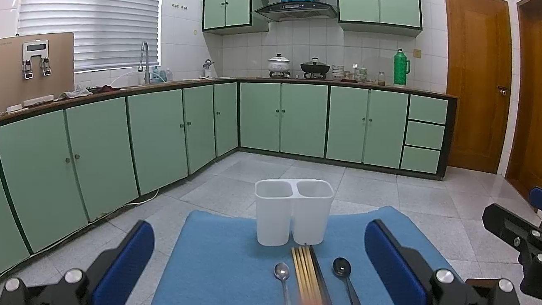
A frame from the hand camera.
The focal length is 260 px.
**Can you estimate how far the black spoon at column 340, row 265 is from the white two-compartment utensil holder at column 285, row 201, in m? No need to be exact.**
roughly 0.17 m

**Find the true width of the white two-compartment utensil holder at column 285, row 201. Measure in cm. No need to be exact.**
roughly 14 cm

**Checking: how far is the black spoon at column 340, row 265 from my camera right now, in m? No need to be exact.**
roughly 0.44 m

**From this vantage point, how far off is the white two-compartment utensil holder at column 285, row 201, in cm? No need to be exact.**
roughly 46 cm

